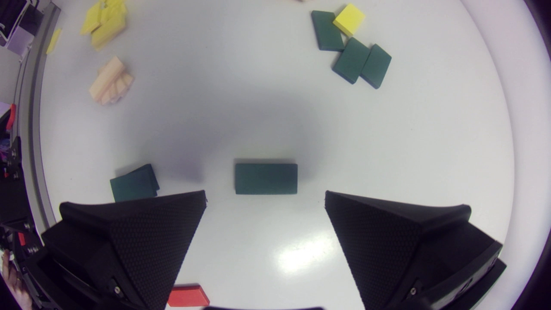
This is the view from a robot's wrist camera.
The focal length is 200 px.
Question: How wide does the single dark green brick measure?
Answer: 2 centimetres.

Question: I need the length of the single dark green brick.
Answer: 4 centimetres.

Question: Distance of the single dark green brick from the lens?
Answer: 13 centimetres.

